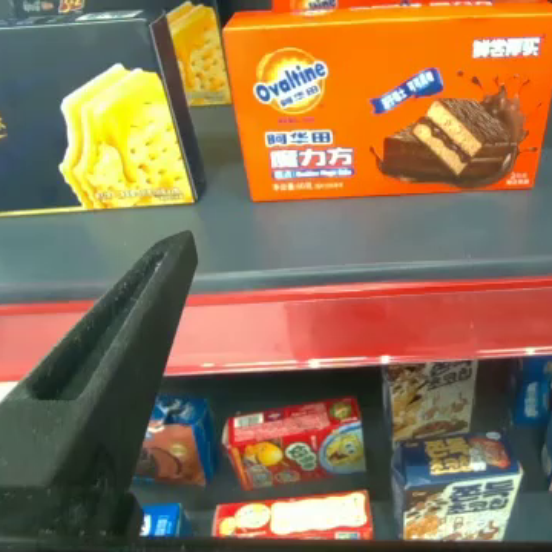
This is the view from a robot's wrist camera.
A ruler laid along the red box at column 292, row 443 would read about 133 mm.
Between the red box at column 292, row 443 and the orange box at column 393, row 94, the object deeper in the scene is the red box.
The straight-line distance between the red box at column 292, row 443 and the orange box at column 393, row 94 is 356 mm.
